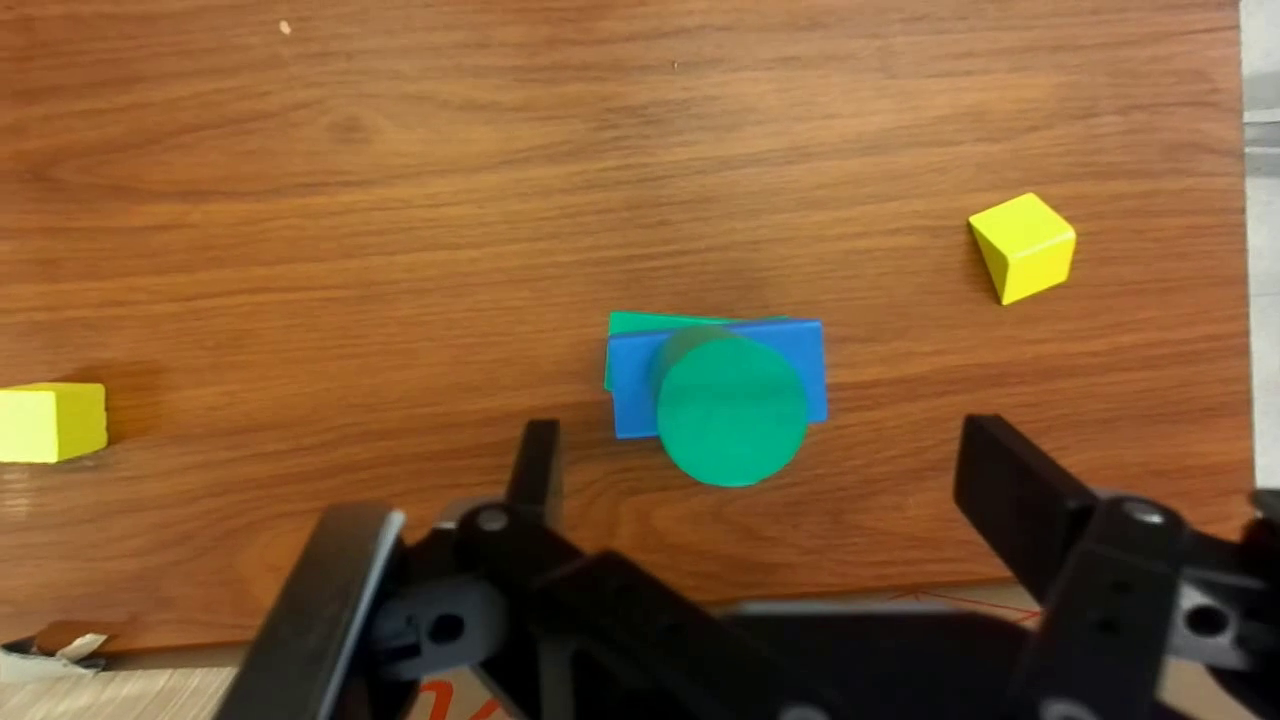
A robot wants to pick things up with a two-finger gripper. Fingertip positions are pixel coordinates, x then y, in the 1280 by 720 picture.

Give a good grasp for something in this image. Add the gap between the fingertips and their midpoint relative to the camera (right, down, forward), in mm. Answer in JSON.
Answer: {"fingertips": [[962, 273], [1078, 224]], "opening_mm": 52, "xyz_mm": [158, -48, 307]}

